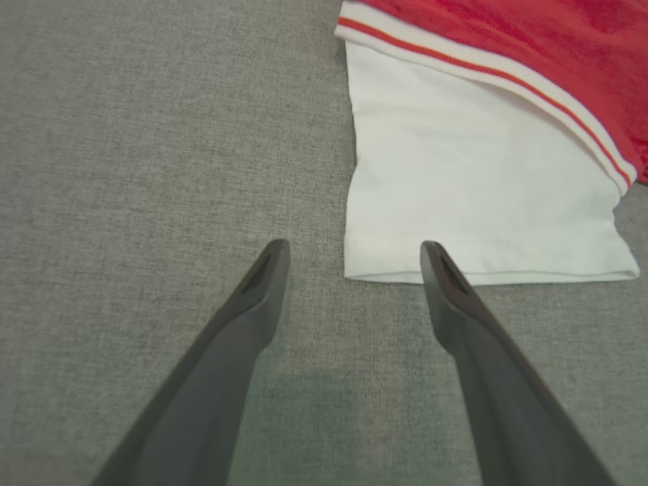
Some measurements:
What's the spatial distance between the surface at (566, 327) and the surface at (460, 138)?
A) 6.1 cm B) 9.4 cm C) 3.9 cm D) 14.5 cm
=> B)
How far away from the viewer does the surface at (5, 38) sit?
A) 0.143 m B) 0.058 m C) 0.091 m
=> A)
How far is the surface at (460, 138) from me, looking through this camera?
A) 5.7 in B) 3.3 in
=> A)
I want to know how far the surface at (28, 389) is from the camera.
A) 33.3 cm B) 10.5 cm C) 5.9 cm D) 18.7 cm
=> B)
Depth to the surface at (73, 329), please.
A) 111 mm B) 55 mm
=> A)
